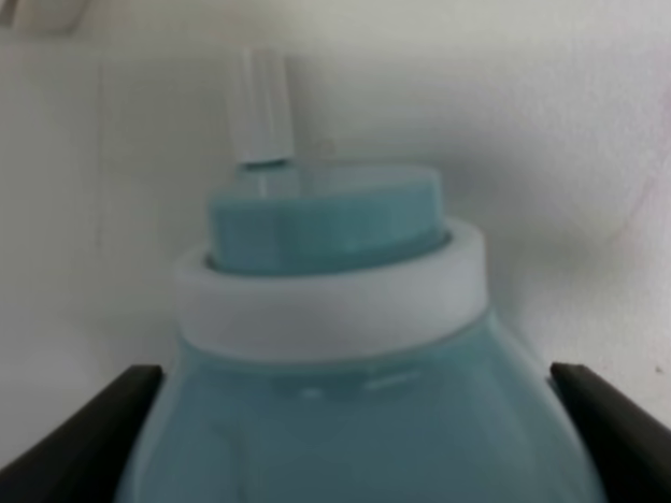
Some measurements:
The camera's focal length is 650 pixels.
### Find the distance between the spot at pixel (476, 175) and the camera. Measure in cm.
12.7

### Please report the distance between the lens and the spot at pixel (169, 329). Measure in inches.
5.8

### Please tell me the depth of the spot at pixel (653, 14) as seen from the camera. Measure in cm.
11.4

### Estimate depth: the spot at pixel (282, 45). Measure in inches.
4.9

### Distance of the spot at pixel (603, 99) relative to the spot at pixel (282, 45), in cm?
6.1

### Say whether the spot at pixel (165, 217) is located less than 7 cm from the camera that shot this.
no

